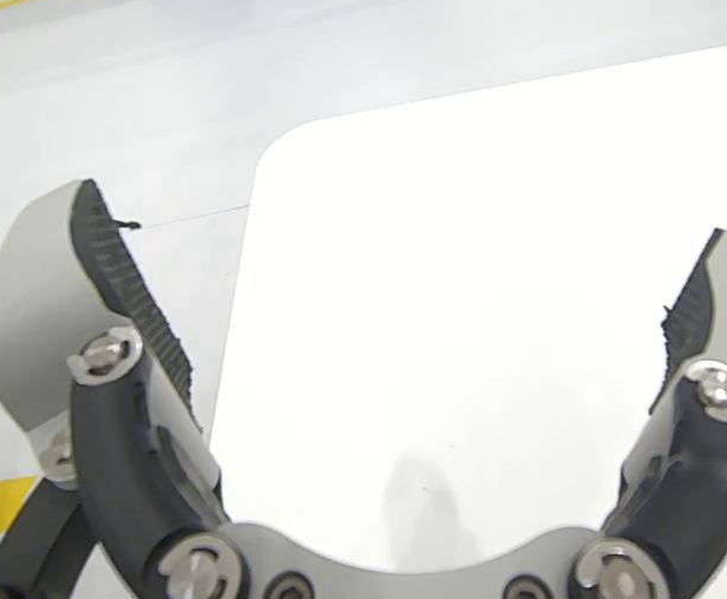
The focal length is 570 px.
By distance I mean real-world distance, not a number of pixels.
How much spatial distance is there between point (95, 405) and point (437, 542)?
20.5 centimetres

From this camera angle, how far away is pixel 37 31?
7.962ft

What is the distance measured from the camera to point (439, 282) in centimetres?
33.1

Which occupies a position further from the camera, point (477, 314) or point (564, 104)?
point (564, 104)

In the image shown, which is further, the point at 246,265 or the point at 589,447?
the point at 246,265

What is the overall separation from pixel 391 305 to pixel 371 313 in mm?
12

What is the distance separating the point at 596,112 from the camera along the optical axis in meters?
0.379

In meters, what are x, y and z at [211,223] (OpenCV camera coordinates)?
(-0.389, -0.196, 1.468)

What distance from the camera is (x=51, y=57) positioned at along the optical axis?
7.315ft

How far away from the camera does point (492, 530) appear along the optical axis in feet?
0.831

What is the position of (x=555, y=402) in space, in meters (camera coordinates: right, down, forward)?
(0.093, 0.050, 0.277)

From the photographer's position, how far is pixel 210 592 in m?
0.063

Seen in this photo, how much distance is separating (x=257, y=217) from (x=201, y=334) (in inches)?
36.78

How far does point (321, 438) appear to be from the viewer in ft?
0.971

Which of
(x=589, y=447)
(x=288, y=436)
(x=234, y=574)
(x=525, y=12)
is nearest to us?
(x=234, y=574)

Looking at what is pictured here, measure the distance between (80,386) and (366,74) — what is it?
1728 mm

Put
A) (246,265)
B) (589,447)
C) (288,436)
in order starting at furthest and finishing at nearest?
(246,265), (288,436), (589,447)

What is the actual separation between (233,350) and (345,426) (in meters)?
0.085

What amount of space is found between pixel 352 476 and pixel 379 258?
13.0 cm

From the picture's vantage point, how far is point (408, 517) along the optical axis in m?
0.265

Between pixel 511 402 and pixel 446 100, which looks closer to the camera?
pixel 511 402

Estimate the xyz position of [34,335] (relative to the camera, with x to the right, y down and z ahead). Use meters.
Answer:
(-0.053, 0.006, 0.095)

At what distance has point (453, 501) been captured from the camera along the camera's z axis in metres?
0.264
